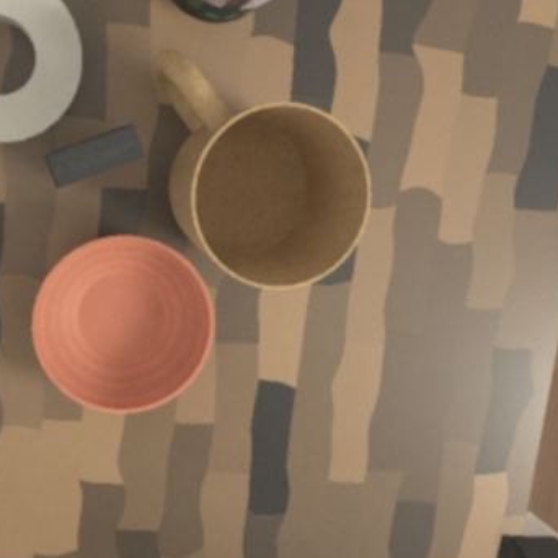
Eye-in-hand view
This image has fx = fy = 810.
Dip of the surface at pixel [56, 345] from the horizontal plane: 49°
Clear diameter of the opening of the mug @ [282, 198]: 0.07 meters
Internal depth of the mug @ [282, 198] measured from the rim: 0.07 meters
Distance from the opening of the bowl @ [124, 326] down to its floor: 0.02 meters
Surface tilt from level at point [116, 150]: 0°
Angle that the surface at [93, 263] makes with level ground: 44°
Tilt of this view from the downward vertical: 18°
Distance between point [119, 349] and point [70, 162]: 0.12 meters
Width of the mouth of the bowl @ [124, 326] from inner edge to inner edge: 0.08 meters
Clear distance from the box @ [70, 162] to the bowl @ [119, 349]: 0.03 meters
